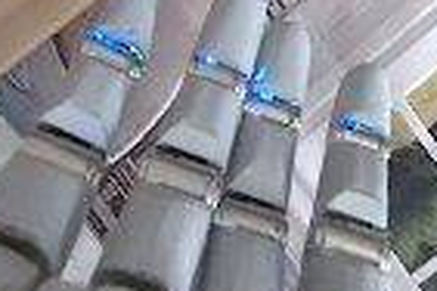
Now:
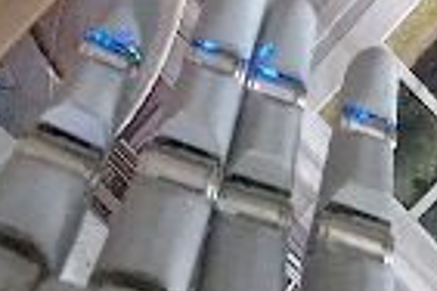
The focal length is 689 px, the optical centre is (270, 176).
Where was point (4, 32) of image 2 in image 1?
[26, 33]
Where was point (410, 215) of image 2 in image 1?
[412, 278]
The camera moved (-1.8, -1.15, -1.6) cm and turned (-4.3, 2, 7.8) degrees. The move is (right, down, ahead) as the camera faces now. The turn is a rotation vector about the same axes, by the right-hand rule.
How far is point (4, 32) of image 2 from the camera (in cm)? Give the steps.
Match in image 1: (26, 33)
Lens distortion: small, but non-square pixels can throw off triangulation
Depth by eye: about 57.0 cm
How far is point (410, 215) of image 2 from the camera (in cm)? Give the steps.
Match in image 1: (412, 278)
Lens distortion: small, but non-square pixels can throw off triangulation
Depth by eye: about 64.1 cm
